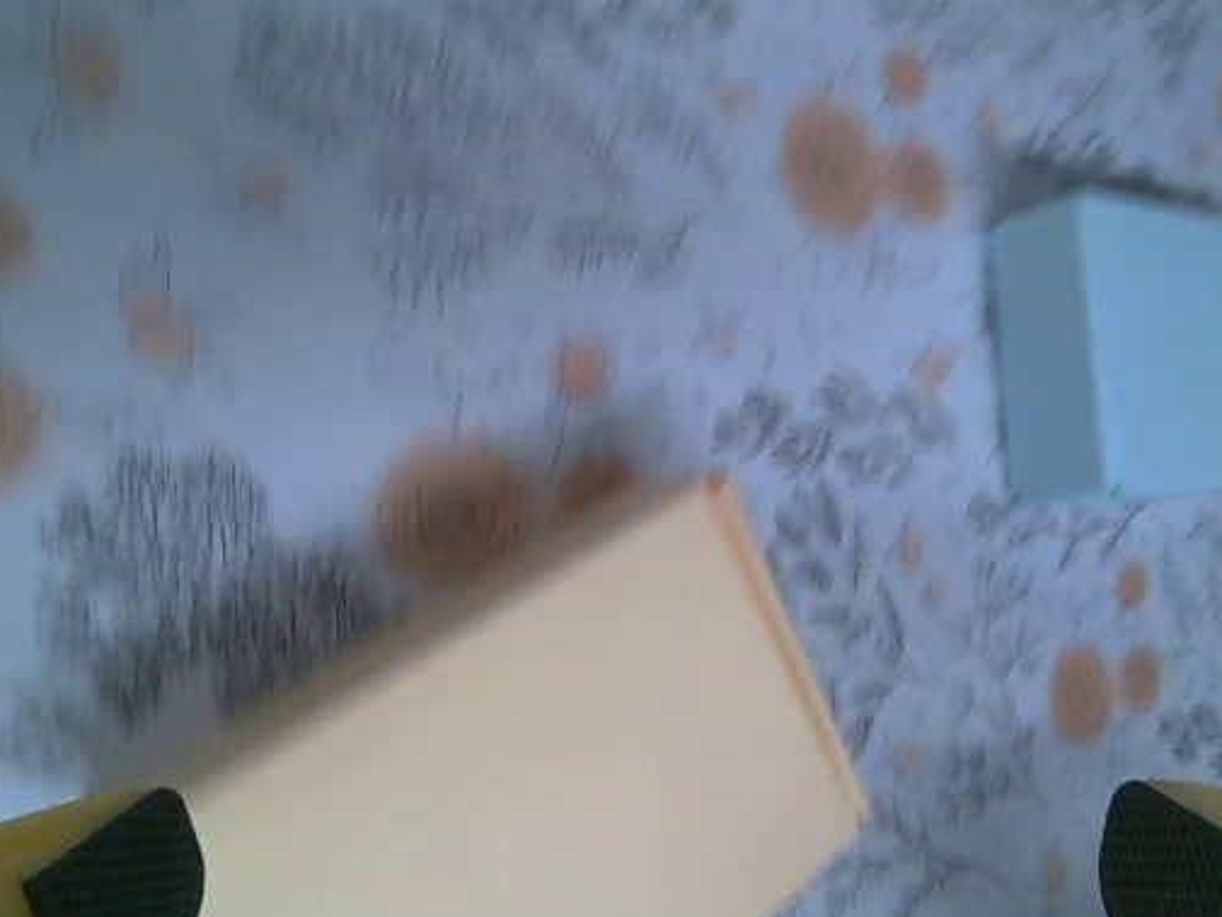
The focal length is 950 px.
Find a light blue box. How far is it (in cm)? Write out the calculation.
Position in the image: (1162, 373)
Edges: (1148, 204), (1172, 493)
Size in pixels = √((1172 - 1148)² + (493 - 204)²) = 290 px
Real size ≈ 10.3 cm
Distance from the camera = focal length × real size / size in pixels = 950 × 10.3 / 290 = 33.7 cm
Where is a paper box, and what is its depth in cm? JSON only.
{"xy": [506, 835], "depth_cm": 19.6}
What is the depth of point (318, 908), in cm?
17.6
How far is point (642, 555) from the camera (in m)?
0.217
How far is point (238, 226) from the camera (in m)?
0.216
